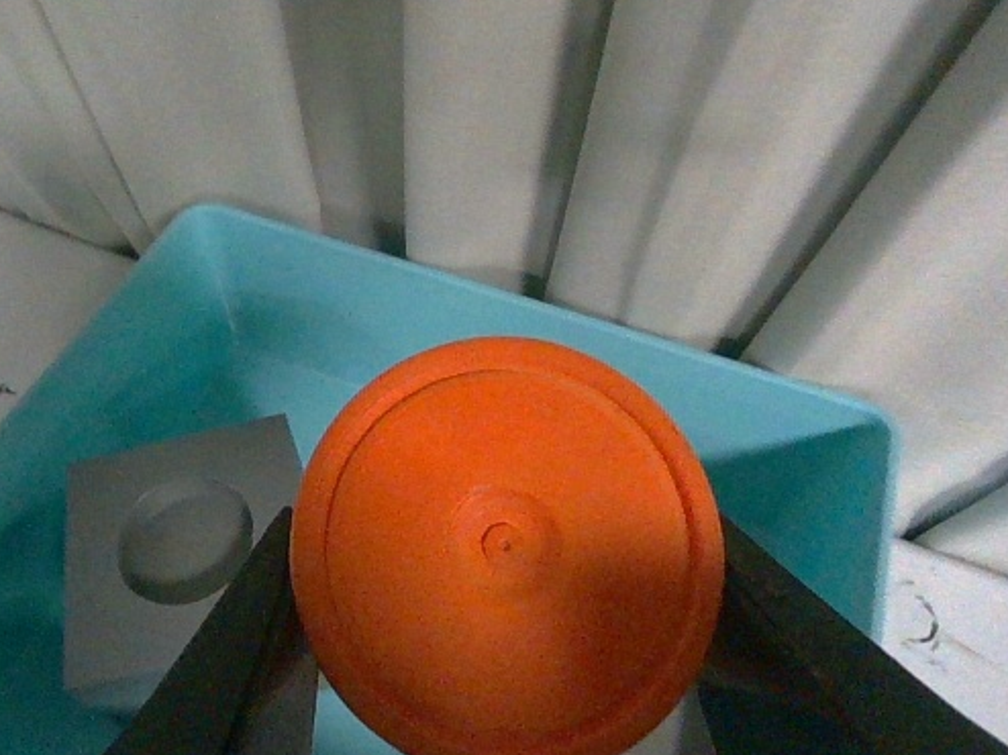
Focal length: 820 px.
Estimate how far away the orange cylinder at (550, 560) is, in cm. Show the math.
True size ≈ 4.3 cm
Opposite edges: (290, 560), (723, 560)
Size in pixels = 723 − 290 = 433 px
Distance from the camera = focal length × true size ÷ size in pixels = 820 × 4.3 ÷ 433 = 8.1 cm
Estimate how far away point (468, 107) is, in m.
0.283
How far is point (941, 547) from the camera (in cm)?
37.3
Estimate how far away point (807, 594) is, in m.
0.076
